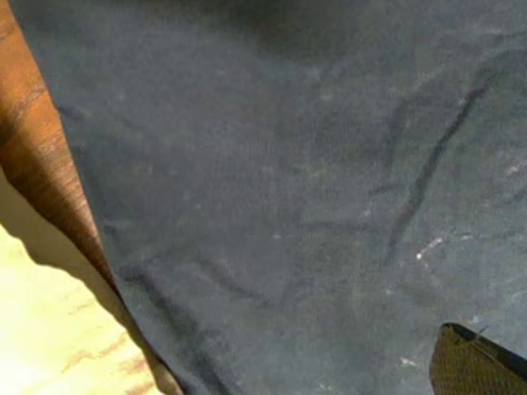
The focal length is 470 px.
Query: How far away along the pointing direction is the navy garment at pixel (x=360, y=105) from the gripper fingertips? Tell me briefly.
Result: Approx. 96mm.
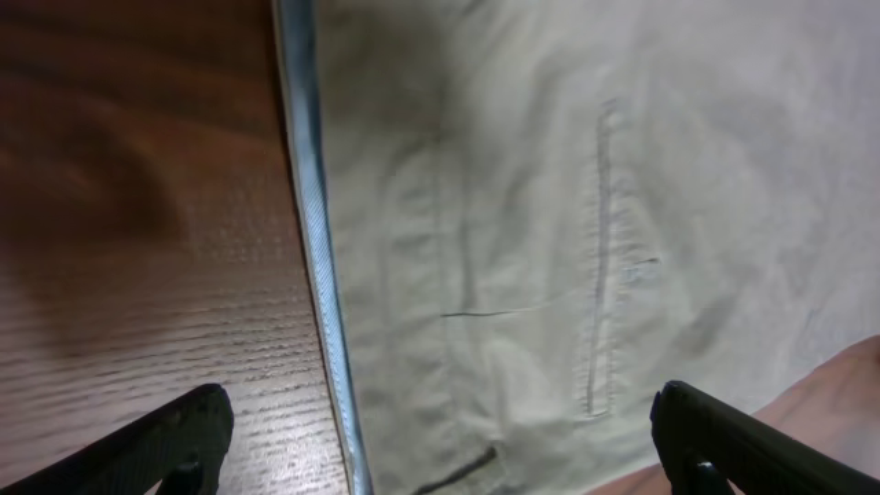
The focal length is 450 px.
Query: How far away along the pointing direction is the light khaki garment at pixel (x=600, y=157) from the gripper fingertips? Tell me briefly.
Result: Approx. 129mm.
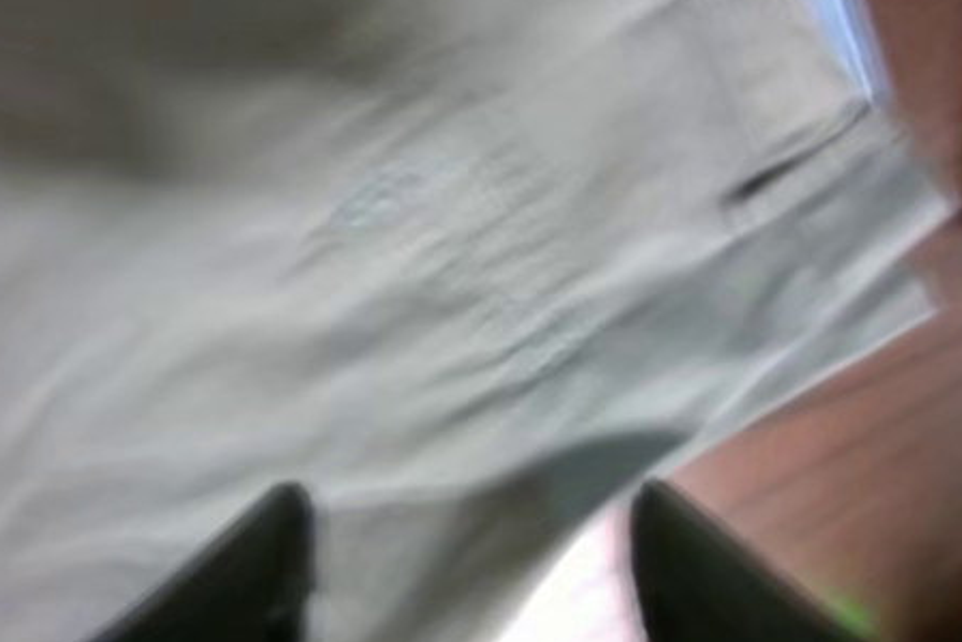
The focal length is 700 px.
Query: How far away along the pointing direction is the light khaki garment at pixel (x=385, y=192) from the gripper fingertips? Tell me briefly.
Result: Approx. 110mm.
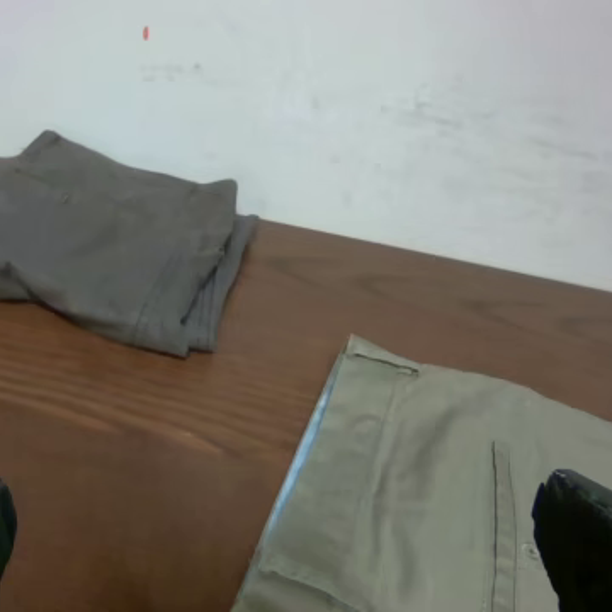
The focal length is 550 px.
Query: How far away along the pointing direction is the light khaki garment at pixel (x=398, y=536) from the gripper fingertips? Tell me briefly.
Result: Approx. 137mm.
